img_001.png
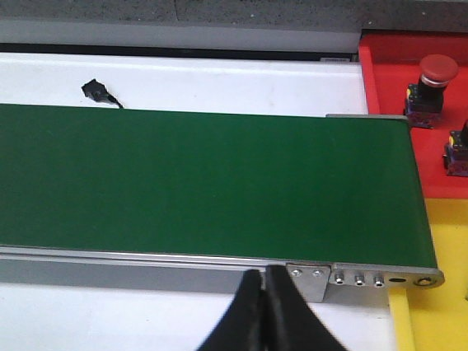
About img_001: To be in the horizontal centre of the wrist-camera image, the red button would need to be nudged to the left.
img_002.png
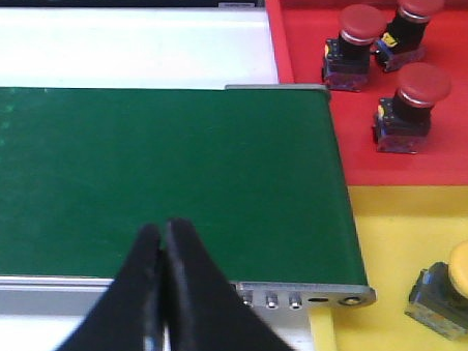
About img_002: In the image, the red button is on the right.
